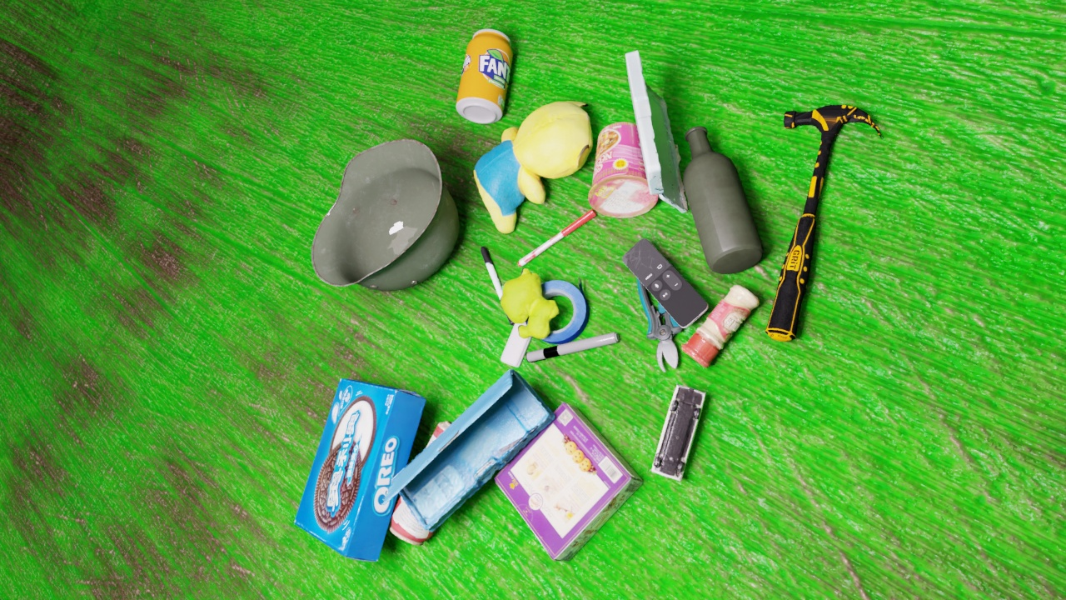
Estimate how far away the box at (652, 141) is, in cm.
104.1
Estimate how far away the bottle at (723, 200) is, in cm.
100.1
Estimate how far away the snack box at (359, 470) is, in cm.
113.3
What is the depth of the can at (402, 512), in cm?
108.2
